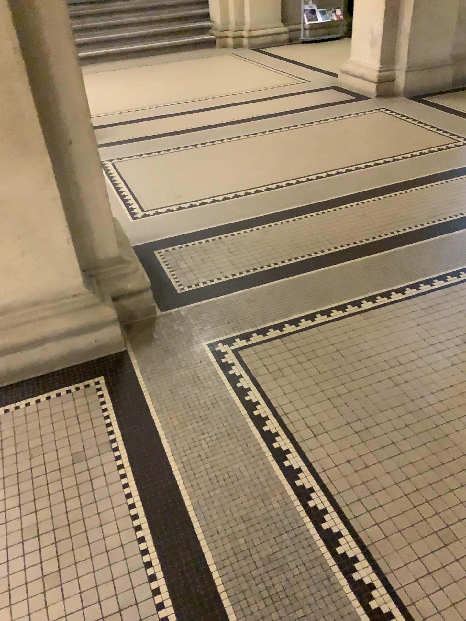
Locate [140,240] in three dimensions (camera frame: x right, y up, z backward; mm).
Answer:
(-540, 378, -3068)

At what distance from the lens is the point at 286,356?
2.12 meters

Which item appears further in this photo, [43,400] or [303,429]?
[43,400]

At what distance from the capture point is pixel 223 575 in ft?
4.57

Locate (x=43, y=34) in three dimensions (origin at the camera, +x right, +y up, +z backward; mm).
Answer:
(-640, 918, -1759)

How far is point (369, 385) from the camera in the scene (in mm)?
1951

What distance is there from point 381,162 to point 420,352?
7.18ft

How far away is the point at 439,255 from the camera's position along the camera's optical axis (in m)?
2.70

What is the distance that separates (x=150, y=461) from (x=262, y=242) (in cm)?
157

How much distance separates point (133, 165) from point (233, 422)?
9.33ft

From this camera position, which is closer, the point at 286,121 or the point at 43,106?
the point at 43,106

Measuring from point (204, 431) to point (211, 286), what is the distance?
952 millimetres

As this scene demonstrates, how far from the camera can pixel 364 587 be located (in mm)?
1343

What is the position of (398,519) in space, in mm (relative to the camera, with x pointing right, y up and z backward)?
(479, -621, -1492)

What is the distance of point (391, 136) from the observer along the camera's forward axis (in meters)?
4.34

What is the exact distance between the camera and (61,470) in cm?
171

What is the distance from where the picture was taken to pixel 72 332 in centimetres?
211

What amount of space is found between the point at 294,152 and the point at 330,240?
147cm

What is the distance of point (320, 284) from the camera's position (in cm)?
257

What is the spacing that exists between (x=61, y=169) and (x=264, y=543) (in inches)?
59.0

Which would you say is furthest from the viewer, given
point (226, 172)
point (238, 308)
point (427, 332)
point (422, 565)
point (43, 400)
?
point (226, 172)

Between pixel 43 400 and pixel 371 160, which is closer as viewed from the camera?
pixel 43 400

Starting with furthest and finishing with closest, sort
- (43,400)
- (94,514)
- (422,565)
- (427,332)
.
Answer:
(427,332) > (43,400) > (94,514) > (422,565)
